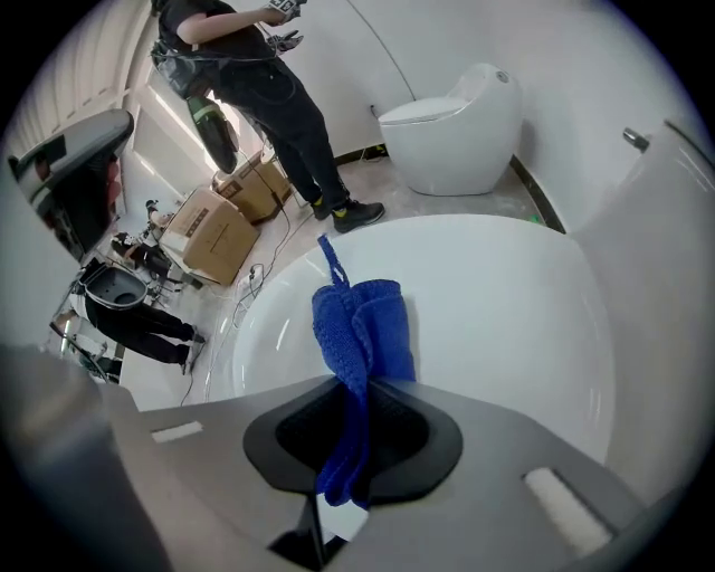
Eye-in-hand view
pixel column 359, row 132 camera distance (metres) = 1.18
depth of pixel column 293, row 220 (metres) = 1.27
depth to pixel column 221, row 240 (metres) = 1.08
distance from camera to pixel column 245, row 279 (metres) = 1.09
pixel column 239, row 244 z distance from camera (metres) = 1.23
viewer distance to pixel column 315, row 234 (metres) = 1.06
pixel column 324, row 213 depth estimate (metres) = 1.08
